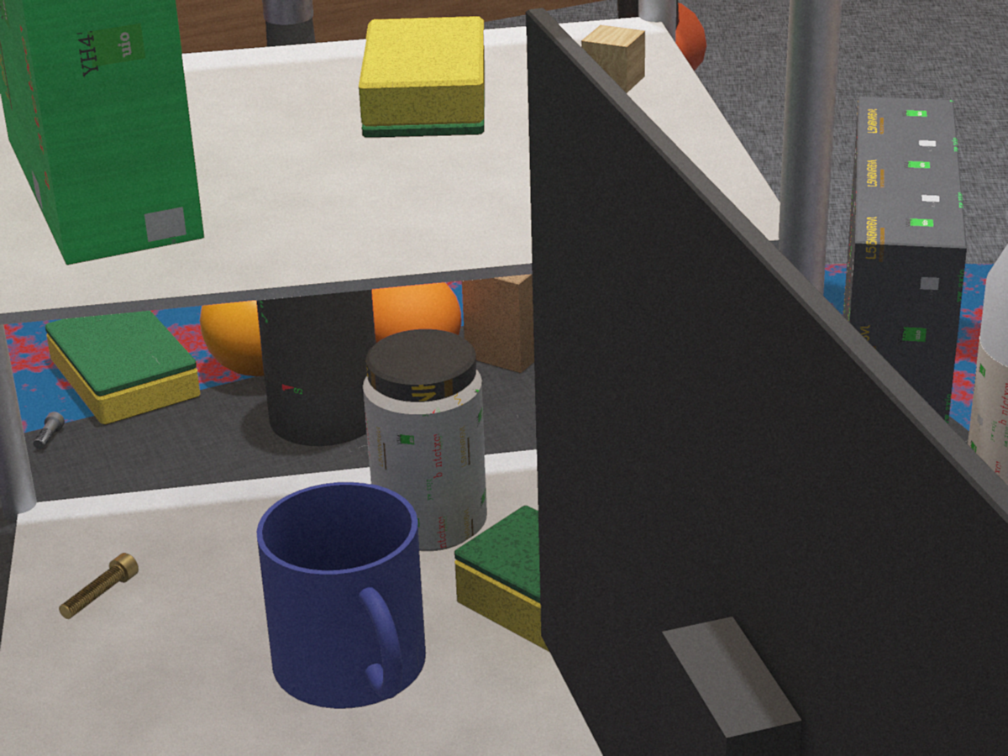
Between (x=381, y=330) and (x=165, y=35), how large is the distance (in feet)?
1.685

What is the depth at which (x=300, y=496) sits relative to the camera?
1.030 meters

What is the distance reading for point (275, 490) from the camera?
3.917 ft

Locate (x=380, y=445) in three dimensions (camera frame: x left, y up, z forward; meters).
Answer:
(0.072, -0.040, 1.098)

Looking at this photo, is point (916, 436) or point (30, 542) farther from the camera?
point (30, 542)

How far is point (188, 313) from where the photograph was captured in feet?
4.648

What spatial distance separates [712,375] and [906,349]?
0.348 metres

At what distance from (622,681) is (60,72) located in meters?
0.347

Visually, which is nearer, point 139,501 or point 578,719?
point 578,719

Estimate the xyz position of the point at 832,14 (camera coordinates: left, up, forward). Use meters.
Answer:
(-0.135, 0.150, 0.774)

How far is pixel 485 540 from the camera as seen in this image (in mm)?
1075

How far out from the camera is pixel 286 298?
119.4 cm

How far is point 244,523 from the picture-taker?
116.2 centimetres

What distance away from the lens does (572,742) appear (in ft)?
3.217

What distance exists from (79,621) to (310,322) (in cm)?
24.3

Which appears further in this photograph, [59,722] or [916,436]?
[59,722]

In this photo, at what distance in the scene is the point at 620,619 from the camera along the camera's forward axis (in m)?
0.764
